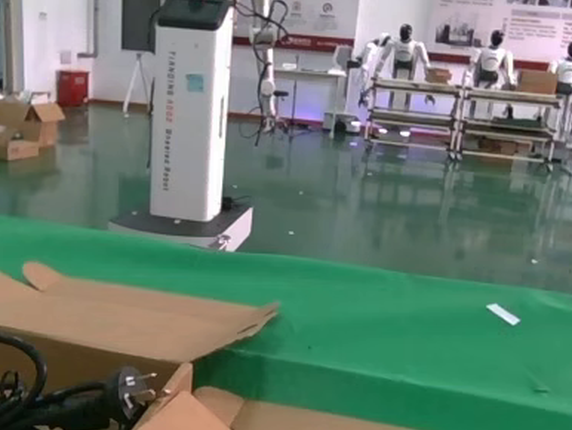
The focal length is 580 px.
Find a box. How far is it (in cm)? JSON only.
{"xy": [532, 82], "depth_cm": 570.1}
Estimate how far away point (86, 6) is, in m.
6.900
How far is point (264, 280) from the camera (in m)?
0.737
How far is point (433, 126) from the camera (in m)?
6.130
